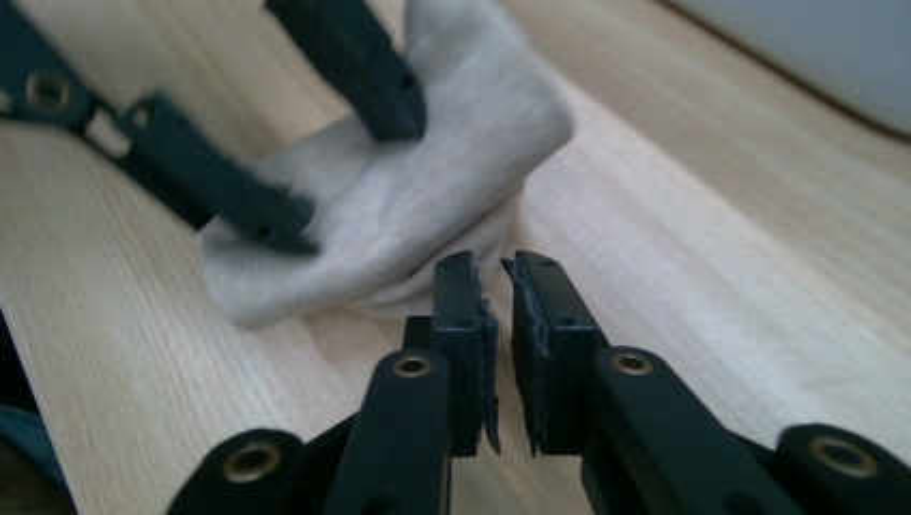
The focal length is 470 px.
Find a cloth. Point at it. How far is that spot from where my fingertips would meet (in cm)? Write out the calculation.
Where the fingertips would meet: pixel (491, 284), depth: about 11.2 cm
Cloth: pixel (413, 198), depth: about 9.8 cm
Forward = object depth - fingertip depth = 9.8 - 11.2 = -1.4 cm
Right of the fingertips: about -1.7 cm
Down from the fingertips: about -1.9 cm
Distance = sqrt(forward^2 + right^2 + down^2) = sqrt((-1.4)^2 + (-1.7)^2 + (-1.9)^2) = 2.9 cm
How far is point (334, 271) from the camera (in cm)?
9.3
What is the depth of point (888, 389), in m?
0.105
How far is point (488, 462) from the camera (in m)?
0.106
